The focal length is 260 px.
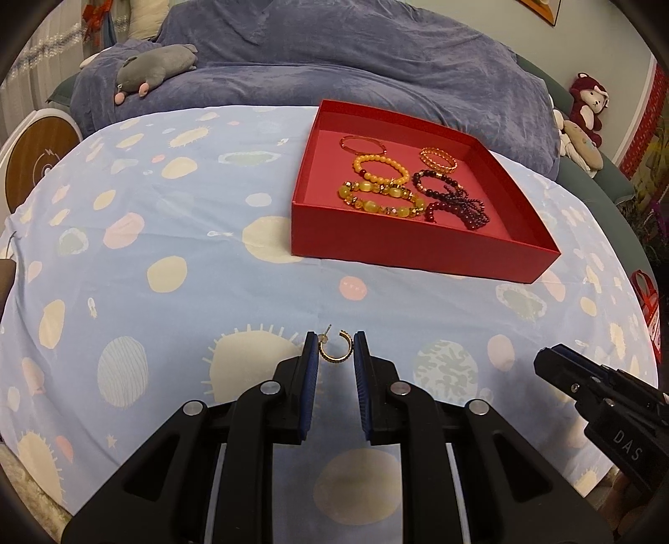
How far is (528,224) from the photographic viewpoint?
21.8cm

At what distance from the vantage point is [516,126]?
0.809 metres

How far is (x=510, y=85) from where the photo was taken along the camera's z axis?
82.5 centimetres

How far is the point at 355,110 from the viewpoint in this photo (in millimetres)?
302

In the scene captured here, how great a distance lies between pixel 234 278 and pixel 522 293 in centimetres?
25.2

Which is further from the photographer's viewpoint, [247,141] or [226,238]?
[247,141]

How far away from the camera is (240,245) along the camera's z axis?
18.7 cm

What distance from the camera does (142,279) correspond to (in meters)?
0.155

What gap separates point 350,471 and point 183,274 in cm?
16.8

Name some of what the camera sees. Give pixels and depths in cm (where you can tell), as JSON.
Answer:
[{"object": "grey plush toy", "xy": [155, 67]}, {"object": "blue blanket", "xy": [335, 63], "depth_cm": 87.5}, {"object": "red box", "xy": [422, 257], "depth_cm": 18.4}, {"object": "gold hoop earring", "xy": [335, 352]}]

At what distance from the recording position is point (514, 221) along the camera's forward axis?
0.240m

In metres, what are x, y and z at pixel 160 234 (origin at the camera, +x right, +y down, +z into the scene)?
(-0.149, -0.032, 0.182)

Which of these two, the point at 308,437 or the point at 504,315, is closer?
the point at 308,437

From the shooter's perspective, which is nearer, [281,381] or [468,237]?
[281,381]

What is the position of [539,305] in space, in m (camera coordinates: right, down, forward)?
(0.203, 0.033, 0.196)

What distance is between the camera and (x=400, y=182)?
0.263 m

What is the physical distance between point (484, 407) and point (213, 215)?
0.743 ft

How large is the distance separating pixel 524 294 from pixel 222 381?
26.3 cm
